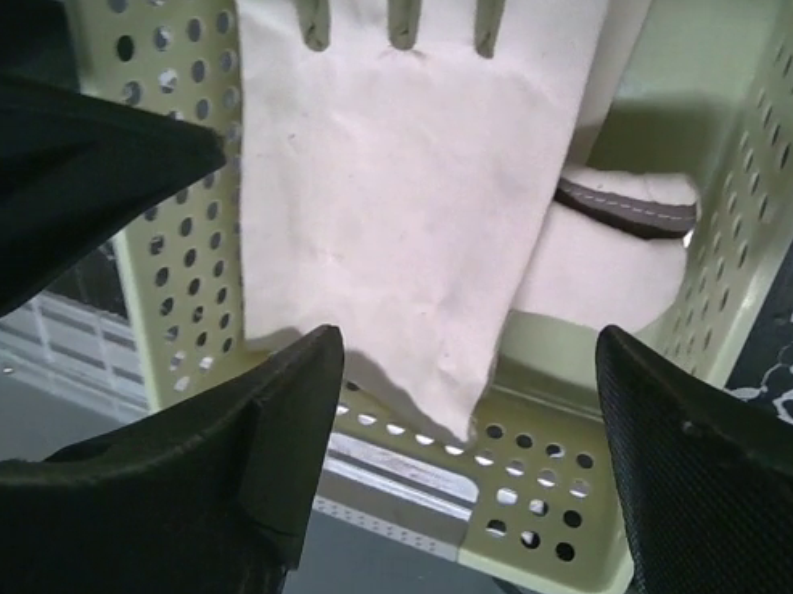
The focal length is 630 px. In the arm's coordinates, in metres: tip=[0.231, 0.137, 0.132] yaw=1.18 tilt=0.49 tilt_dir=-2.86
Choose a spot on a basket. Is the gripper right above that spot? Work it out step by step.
Basket: pixel (760, 39)
Going straight down, the gripper lands at: (546, 211)
Offset right in the picture ~ 0.060 m
Offset up in the picture ~ 0.055 m
Picture right, in the arm's axes = (cos(yaw), sin(yaw)) = (cos(1.18), sin(1.18)) = (0.381, 0.925)
Picture up, in the arm's axes = (-sin(yaw), cos(yaw)) = (-0.925, 0.381)
Move = offset right * picture right + offset up * picture up = 0.060 * (0.381, 0.925) + 0.055 * (-0.925, 0.381) = (-0.028, 0.076) m
Goal = tip + move = (0.231, 0.137) + (-0.028, 0.076) = (0.203, 0.213) m
Length of the move = sqrt((-0.028)**2 + 0.076**2) = 0.081 m
Lined up (within 0.02 m)? 0.081 >= 0.02, so no
